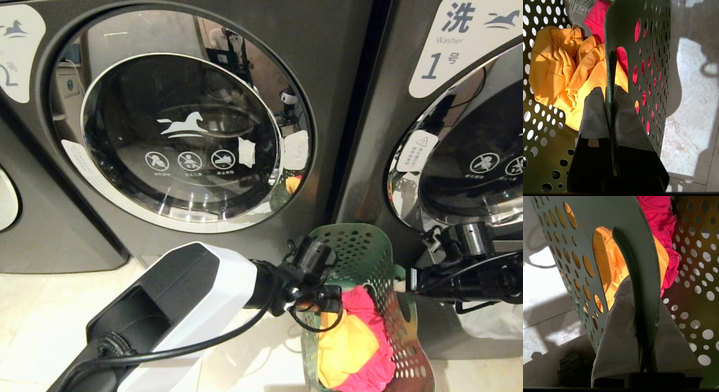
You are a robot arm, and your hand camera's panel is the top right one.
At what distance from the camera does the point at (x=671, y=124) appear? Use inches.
Approx. 21.9 inches
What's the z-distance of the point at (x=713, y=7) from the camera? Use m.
Approx. 0.424 meters
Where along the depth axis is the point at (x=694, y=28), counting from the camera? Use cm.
Approx. 44.7 centimeters
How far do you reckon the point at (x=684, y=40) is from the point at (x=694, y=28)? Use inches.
Approx. 1.2 inches
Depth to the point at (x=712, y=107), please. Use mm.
Approx. 512 millimeters
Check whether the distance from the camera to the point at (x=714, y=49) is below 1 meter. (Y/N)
Y
